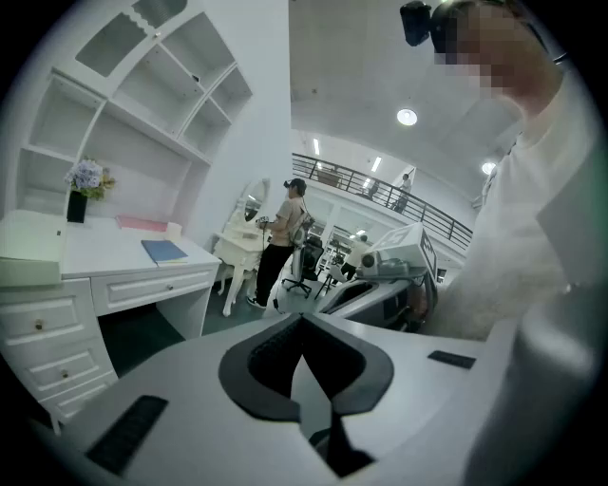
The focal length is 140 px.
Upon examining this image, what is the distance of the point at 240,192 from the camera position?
4.727ft

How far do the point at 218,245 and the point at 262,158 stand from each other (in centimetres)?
108.2

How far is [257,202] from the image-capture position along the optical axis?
1884 millimetres

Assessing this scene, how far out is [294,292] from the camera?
2603 millimetres

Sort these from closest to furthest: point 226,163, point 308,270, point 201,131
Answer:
point 201,131 → point 226,163 → point 308,270

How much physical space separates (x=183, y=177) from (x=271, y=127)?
1.066 m

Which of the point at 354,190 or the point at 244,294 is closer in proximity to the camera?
the point at 244,294

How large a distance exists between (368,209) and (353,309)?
424.0 centimetres

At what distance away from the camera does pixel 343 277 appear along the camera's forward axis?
273.3 cm

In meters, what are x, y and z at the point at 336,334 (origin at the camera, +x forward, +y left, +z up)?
(0.070, -0.019, -0.051)

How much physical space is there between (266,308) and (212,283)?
47.72 inches

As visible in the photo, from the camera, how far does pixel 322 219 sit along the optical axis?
162.61 inches

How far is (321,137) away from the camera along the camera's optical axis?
14.097 ft

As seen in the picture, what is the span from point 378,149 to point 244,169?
4.356 m

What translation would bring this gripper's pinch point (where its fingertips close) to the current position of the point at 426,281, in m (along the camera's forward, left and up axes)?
(0.025, -0.137, 0.008)

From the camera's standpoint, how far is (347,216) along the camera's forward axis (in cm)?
411.0

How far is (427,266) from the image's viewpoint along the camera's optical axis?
0.137m

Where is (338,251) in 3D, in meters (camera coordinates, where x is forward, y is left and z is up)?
(4.012, -1.046, -0.228)

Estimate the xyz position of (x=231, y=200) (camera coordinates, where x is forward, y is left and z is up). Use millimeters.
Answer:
(1358, 723, 435)

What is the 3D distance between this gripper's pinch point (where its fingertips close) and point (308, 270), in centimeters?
273.2

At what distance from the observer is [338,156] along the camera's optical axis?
4395 mm

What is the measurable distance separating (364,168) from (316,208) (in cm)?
225.9

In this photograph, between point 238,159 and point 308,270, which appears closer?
point 238,159

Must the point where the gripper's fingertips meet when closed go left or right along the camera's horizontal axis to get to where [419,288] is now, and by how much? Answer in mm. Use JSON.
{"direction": "right", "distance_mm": 131}

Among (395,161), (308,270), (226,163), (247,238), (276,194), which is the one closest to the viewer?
(226,163)

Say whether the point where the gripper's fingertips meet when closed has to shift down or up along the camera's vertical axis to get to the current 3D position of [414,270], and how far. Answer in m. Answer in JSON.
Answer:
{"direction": "up", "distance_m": 0.021}

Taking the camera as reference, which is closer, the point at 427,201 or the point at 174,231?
the point at 174,231
